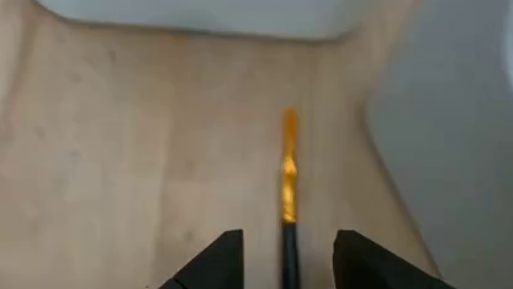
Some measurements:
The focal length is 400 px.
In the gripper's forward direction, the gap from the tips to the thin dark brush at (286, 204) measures 1.1 centimeters.
